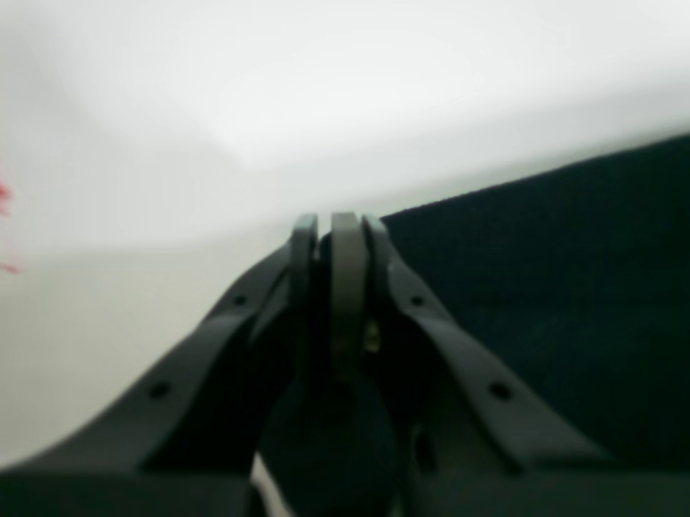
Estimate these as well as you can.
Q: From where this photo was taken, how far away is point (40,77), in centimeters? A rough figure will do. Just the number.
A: 20
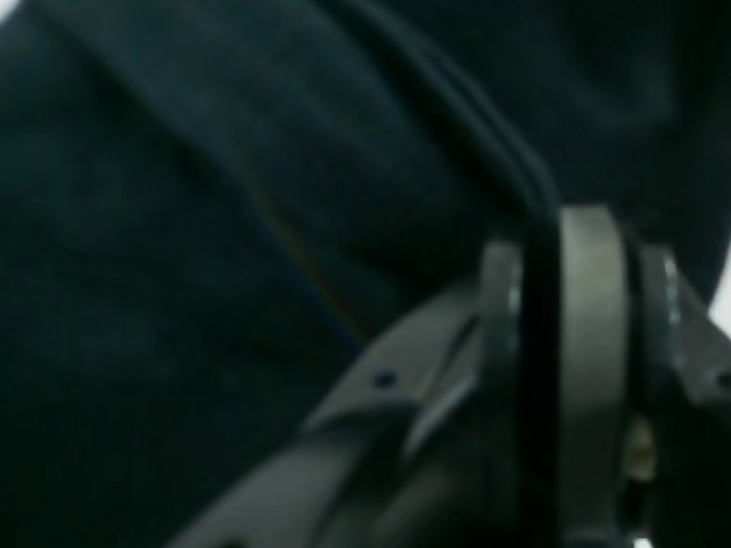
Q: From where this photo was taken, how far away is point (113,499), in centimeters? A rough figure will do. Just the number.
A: 16
